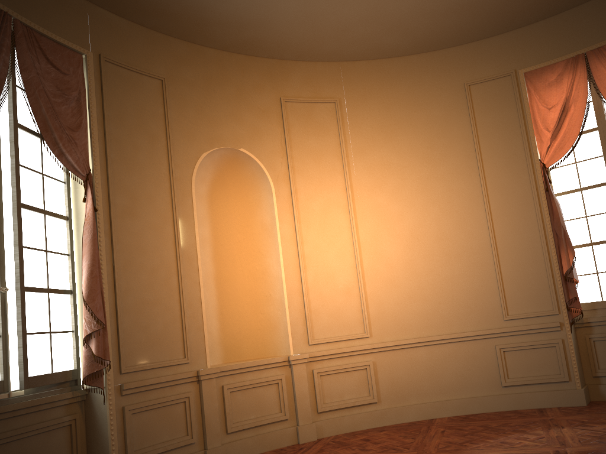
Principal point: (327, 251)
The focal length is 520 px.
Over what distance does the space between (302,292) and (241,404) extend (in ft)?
4.32

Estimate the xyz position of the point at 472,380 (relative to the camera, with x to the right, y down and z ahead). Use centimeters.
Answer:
(161, 144, 583)

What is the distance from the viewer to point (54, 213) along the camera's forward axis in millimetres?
4231

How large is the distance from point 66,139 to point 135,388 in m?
2.11

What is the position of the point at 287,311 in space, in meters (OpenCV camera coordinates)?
(-0.42, 0.64, 5.59)

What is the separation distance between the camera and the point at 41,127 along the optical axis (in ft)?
13.3

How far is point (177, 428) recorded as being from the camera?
465cm

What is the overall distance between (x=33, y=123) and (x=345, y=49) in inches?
136

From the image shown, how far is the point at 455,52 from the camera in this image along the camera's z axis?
6.29 m

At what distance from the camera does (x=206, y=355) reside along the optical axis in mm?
4989

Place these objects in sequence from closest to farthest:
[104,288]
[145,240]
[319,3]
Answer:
[104,288]
[145,240]
[319,3]

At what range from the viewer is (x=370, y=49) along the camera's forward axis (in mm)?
6128

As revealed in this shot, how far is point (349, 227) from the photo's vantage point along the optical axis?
237 inches

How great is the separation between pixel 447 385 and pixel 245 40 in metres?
4.37

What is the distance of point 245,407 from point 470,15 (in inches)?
187

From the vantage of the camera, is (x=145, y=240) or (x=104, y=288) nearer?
(x=104, y=288)

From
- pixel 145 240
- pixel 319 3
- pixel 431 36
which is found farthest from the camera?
pixel 431 36

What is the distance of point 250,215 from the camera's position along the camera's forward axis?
5.94 metres

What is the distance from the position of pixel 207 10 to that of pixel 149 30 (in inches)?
25.6

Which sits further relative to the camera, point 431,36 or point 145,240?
point 431,36

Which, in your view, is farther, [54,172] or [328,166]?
[328,166]

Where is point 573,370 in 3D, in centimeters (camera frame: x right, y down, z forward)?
(261, 127, 556)

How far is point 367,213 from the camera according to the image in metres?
6.08
